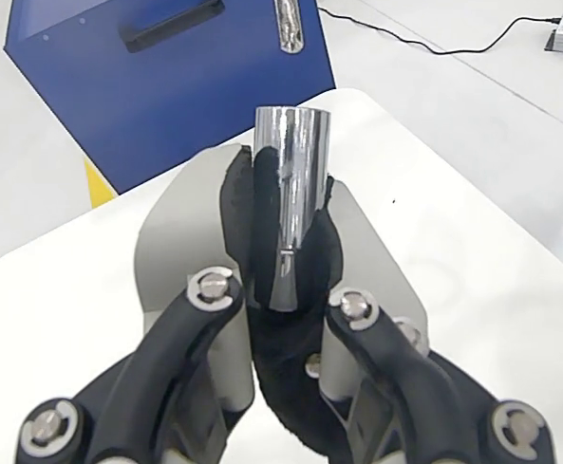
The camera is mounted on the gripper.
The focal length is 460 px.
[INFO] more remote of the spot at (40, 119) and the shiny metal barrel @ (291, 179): The spot at (40, 119)
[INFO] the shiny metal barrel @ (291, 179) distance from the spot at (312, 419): 57 mm
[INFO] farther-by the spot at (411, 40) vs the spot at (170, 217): 1635 mm
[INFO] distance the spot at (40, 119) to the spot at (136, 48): 1795 mm
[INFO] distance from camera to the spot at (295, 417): 113 mm
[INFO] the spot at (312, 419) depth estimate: 111 mm
